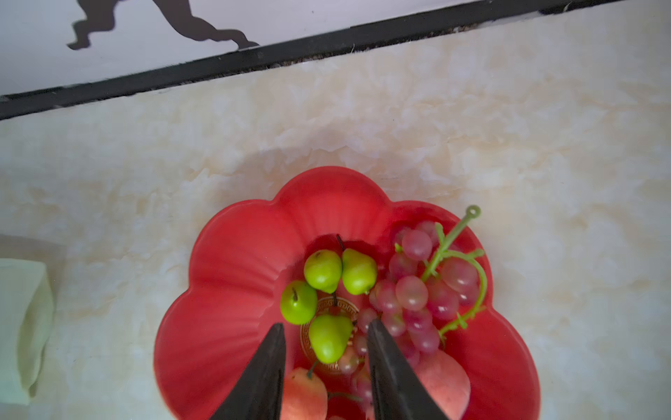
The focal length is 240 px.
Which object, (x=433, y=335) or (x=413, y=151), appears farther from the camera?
(x=413, y=151)

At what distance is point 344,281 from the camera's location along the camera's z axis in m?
0.19

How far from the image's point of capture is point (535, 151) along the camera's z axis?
201 mm

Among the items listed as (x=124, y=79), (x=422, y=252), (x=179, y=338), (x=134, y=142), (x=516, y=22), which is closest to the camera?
(x=422, y=252)

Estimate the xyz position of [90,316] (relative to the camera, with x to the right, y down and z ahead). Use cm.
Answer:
(-24.2, 11.2, 24.1)

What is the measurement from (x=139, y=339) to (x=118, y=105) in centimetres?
23.4

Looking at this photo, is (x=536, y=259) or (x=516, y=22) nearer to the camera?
(x=536, y=259)

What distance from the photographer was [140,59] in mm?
270

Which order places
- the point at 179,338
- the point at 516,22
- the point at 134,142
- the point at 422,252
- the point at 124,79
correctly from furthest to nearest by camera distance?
the point at 124,79
the point at 134,142
the point at 516,22
the point at 179,338
the point at 422,252

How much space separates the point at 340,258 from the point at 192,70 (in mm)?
260

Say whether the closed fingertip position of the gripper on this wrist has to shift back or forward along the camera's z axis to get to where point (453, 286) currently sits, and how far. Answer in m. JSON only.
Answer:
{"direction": "forward", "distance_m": 0.043}

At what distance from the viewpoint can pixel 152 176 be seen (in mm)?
248

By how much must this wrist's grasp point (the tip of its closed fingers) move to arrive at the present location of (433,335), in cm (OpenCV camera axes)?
(6.9, 3.1, 5.6)

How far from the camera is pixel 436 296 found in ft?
0.46

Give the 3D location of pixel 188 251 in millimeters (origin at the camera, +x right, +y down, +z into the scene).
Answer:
(-138, 48, 234)

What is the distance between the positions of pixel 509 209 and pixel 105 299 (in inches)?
15.46

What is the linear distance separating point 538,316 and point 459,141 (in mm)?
147

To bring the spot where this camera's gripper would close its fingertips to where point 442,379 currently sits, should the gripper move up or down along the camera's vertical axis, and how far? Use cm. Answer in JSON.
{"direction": "down", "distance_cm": 5.6}

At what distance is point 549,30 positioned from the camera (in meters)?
0.21

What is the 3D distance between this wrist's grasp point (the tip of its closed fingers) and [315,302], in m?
0.10

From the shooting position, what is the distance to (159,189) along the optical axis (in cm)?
24.5

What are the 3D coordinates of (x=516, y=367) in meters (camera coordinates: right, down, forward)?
(0.115, 0.095, 0.142)

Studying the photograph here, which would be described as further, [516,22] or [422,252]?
[516,22]

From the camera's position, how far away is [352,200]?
17.4 cm

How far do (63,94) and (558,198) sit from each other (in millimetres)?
547

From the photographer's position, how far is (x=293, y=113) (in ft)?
0.77

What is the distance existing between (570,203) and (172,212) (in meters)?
0.36
